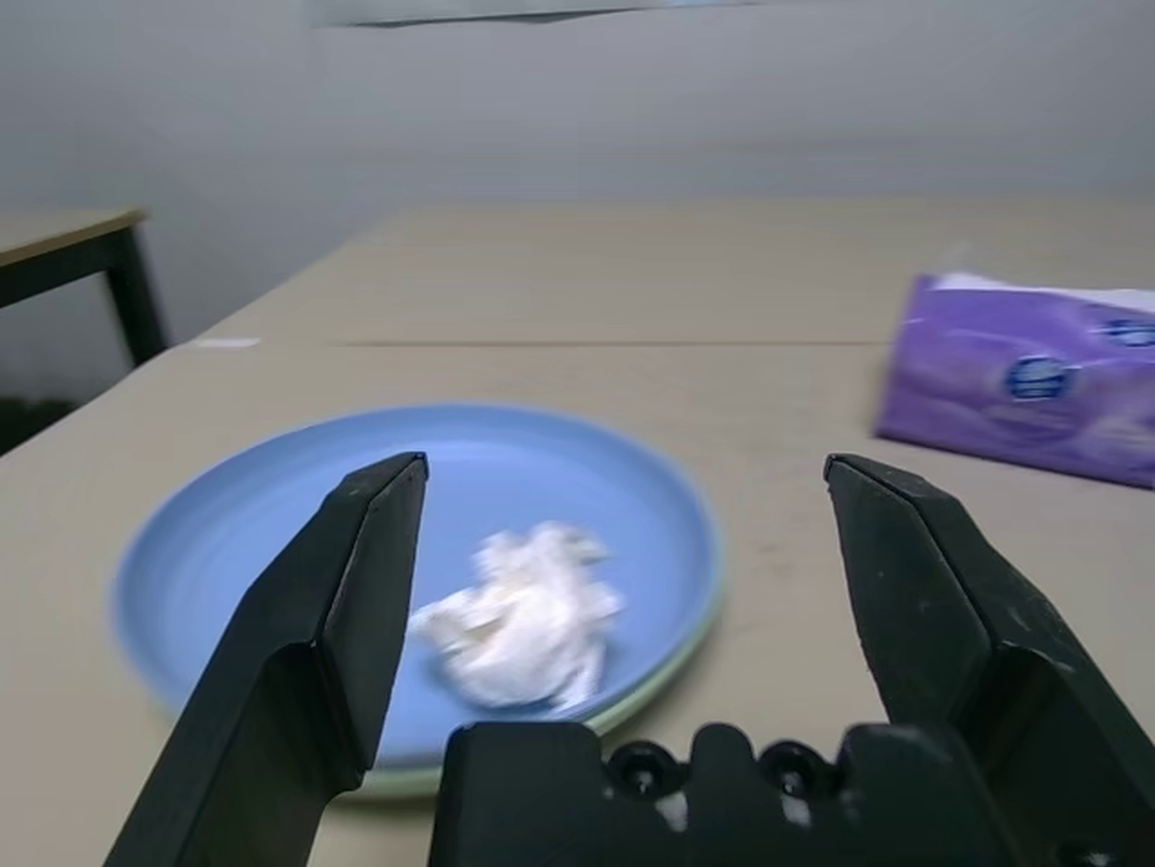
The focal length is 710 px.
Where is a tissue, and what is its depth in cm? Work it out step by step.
Location: (518, 613)
Endpoints: (461, 696), (605, 549)
Span in pixels = √((605 - 461)² + (696 - 549)²) = 206 px
True span ≈ 5.6 cm
Distance from the camera = focal length × true span / span in pixels = 710 × 5.6 / 206 = 19.3 cm
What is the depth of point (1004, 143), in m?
1.271
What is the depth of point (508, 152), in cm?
137.8
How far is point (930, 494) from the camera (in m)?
0.101
